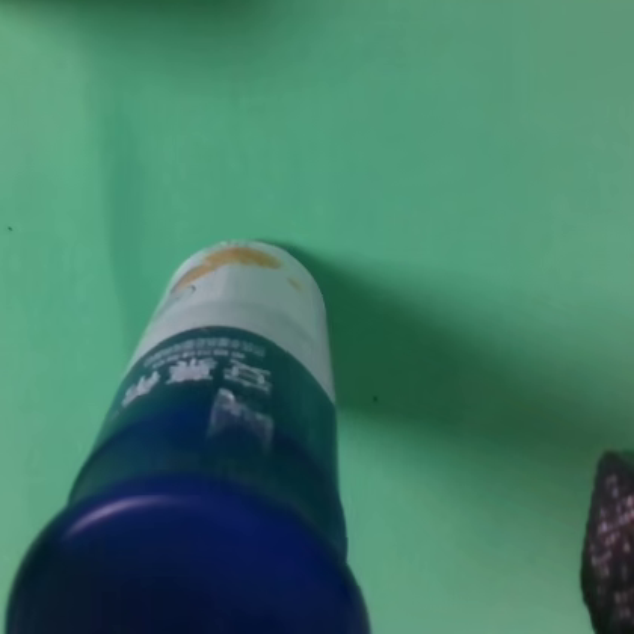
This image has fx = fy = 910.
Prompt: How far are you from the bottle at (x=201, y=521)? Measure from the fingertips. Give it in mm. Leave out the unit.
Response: 4

